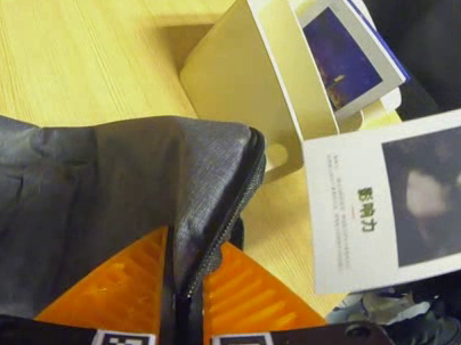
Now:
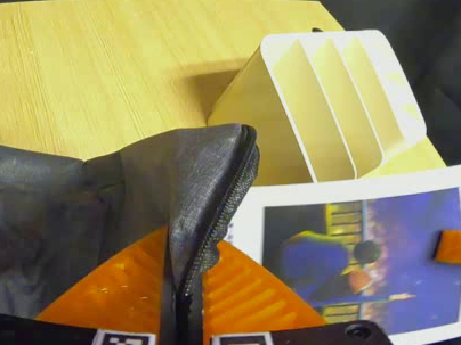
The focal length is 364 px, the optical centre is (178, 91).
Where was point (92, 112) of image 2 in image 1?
[56, 59]
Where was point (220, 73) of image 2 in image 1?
[193, 26]
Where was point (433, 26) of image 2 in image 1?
[401, 3]
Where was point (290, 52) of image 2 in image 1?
[274, 3]
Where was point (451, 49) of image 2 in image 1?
[418, 27]
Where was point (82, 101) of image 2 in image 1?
[45, 48]
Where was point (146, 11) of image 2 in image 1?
out of view
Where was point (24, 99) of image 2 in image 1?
out of view
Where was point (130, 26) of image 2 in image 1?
out of view
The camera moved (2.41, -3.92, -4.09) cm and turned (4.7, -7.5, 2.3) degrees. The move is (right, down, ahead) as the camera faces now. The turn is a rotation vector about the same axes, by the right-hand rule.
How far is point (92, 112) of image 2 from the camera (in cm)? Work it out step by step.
Match in image 1: (56, 59)
Lens distortion: too large to triangulate
Depth by eye ≈ 52.5 cm
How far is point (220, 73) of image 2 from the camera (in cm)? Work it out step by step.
Match in image 1: (193, 26)
Lens distortion: too large to triangulate
Depth by eye ≈ 67.2 cm
